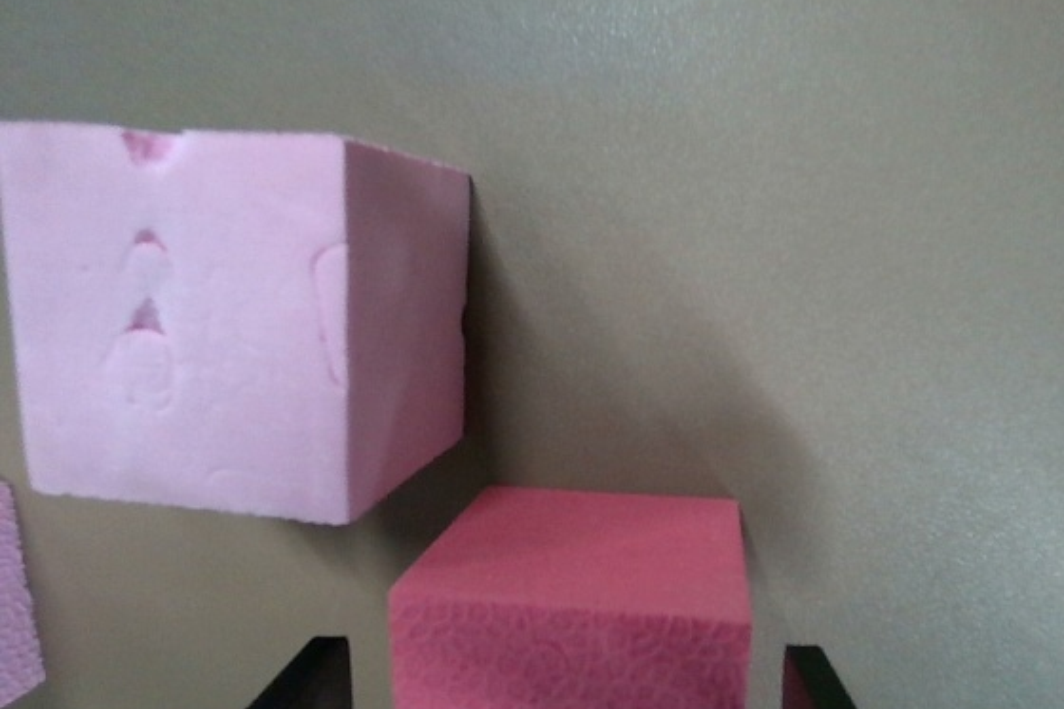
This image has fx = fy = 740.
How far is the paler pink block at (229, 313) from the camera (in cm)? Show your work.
Actual size ≈ 6.1 cm
Endpoints: (221, 509), (238, 132)
Apparent size = √((238 - 221)² + (509 - 132)²) = 377 px
Distance from the camera = focal length × actual size / apparent size = 740 × 6.1 / 377 = 12.0 cm
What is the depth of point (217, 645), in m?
0.198
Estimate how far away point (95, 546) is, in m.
0.197
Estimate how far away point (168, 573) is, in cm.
19.6
